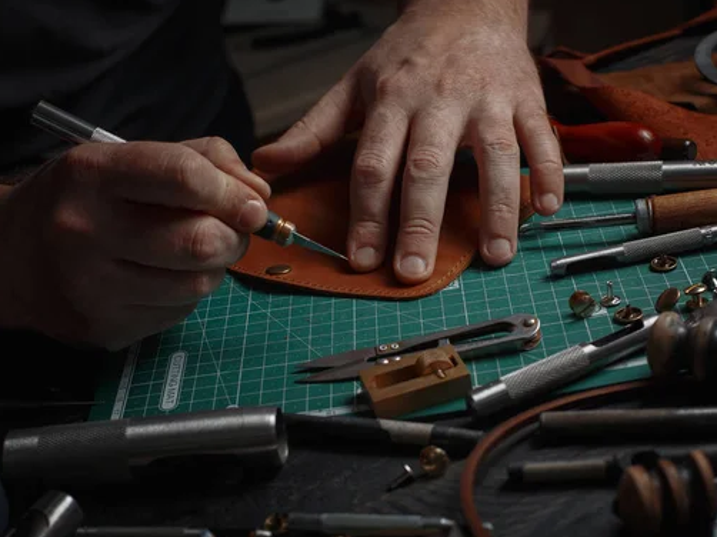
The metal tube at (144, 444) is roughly 2.2 centimetres across.
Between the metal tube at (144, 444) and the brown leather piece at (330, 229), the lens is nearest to the metal tube.
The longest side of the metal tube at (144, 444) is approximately 11.4 centimetres.
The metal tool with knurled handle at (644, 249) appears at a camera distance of 67.0 centimetres.
